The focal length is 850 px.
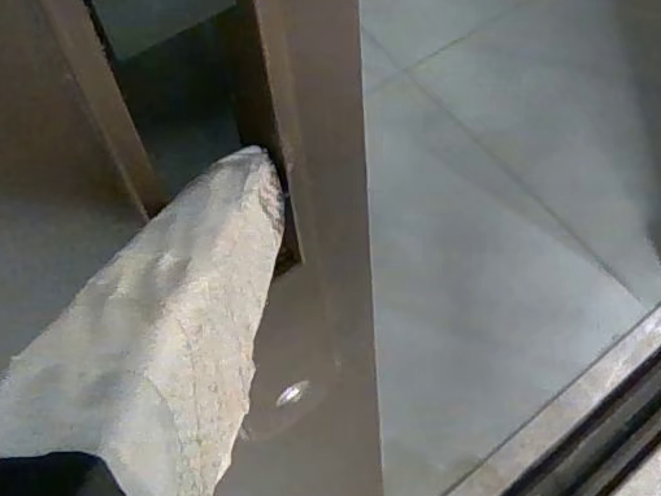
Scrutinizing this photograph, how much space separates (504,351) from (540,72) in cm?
55.1

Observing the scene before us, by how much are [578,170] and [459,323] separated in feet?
1.165

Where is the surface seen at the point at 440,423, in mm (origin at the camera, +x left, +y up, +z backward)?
(-159, -251, -1211)

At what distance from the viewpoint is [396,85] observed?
1498 millimetres

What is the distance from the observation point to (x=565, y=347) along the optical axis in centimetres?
124.9

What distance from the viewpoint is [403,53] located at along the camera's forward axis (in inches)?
60.26

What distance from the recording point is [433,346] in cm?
126.5

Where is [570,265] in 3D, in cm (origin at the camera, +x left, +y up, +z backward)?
(-38.3, -2.9, -131.4)

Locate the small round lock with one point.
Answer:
(291,396)

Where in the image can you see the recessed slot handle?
[172, 60]

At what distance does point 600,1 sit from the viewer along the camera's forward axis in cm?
157.2

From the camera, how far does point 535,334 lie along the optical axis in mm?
1265

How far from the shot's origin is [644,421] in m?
1.147

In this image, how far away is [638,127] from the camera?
1433 mm

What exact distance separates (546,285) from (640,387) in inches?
8.76

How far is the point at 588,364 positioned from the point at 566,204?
0.283m
